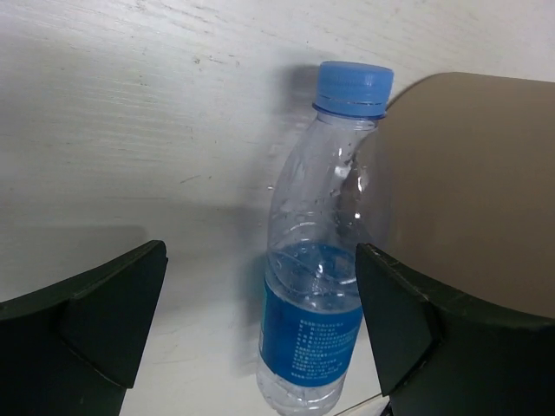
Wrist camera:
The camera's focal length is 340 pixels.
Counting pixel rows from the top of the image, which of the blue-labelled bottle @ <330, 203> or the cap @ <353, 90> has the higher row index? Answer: The blue-labelled bottle.
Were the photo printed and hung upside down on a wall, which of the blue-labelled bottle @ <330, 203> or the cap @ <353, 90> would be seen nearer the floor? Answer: The cap.
